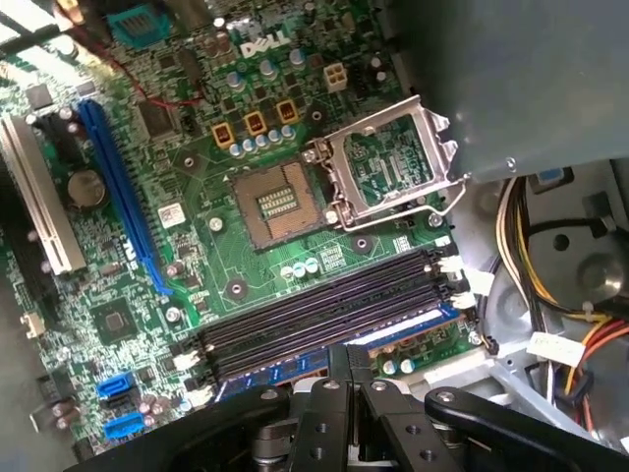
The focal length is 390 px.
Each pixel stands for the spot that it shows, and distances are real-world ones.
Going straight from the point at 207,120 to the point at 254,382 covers 14 cm.
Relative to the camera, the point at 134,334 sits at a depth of 22 cm.
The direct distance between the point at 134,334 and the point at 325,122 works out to 16 cm.
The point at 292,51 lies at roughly 20 cm from the camera.
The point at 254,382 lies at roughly 20 cm from the camera.
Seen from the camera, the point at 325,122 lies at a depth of 21 cm.
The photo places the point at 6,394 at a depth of 19 cm.
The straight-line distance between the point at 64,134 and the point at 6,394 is 14 cm.
